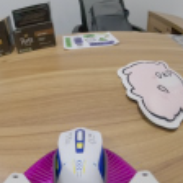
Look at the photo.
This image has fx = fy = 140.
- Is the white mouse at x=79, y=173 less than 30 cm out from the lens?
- Yes.
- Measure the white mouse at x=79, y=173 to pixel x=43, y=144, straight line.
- ~117 mm
